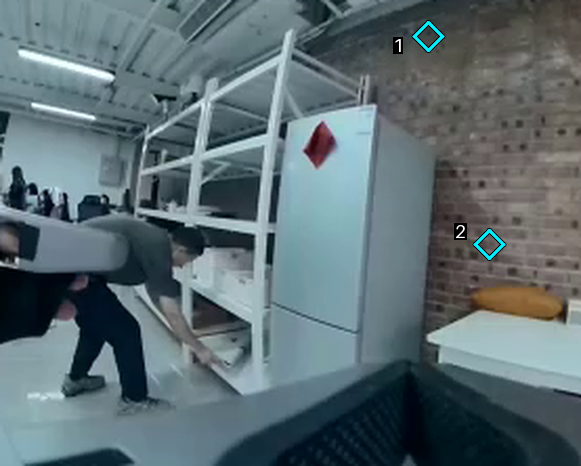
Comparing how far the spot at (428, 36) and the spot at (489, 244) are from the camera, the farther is the spot at (428, 36).
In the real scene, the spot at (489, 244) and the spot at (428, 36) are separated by 1.33 metres, point to point.
